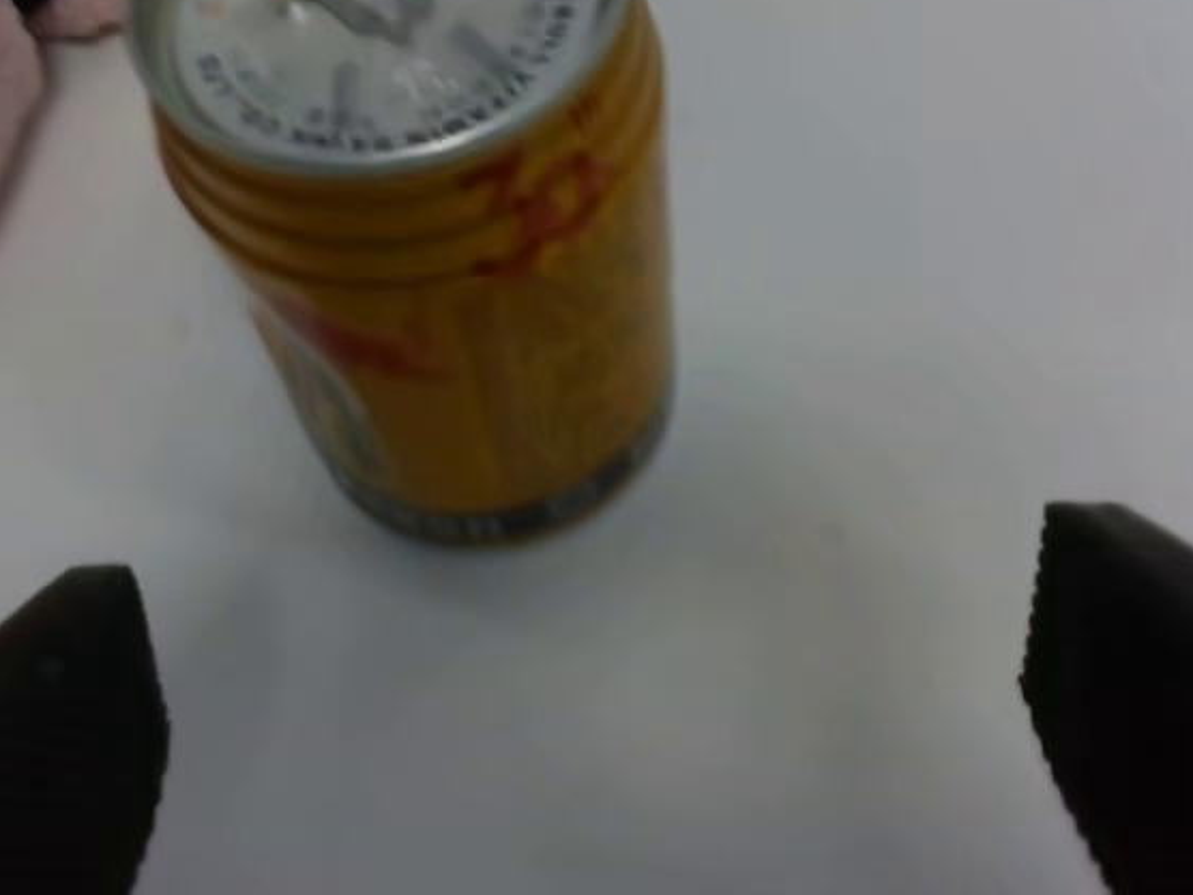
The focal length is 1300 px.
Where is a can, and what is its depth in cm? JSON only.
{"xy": [398, 63], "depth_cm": 14.5}
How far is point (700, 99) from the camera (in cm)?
25.4
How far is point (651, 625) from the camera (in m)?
0.20
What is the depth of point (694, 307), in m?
0.23
